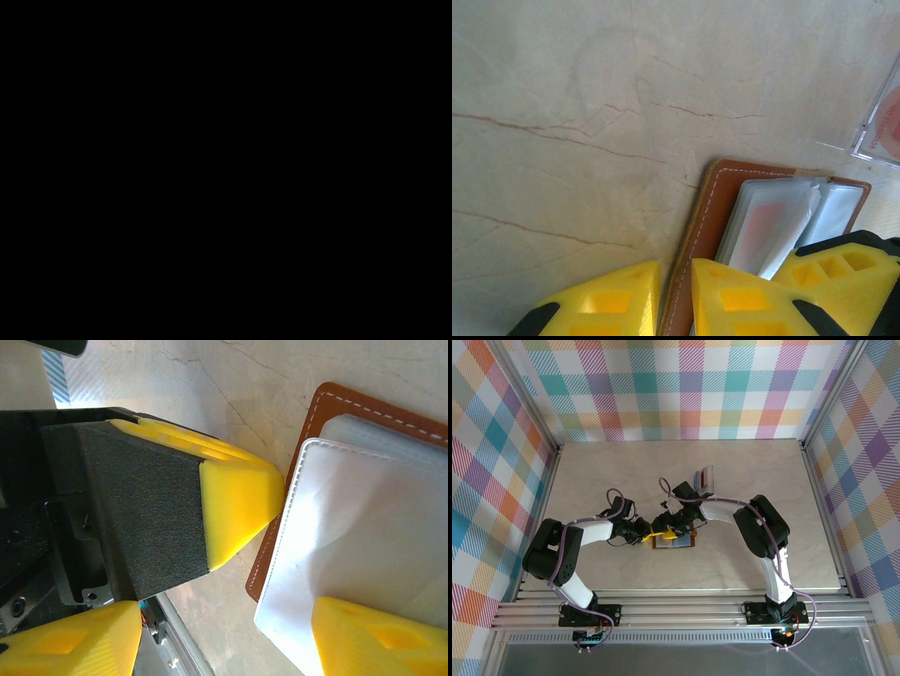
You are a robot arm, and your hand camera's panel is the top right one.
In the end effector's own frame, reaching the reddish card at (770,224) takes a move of 38 mm to the right, 5 mm up and 20 mm forward.
